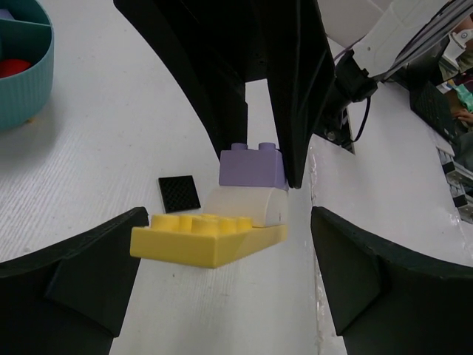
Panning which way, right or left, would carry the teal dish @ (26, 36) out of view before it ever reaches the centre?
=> right
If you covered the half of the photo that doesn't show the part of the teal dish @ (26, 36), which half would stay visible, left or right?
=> left
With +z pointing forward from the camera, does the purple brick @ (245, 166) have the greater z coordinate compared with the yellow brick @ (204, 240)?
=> yes
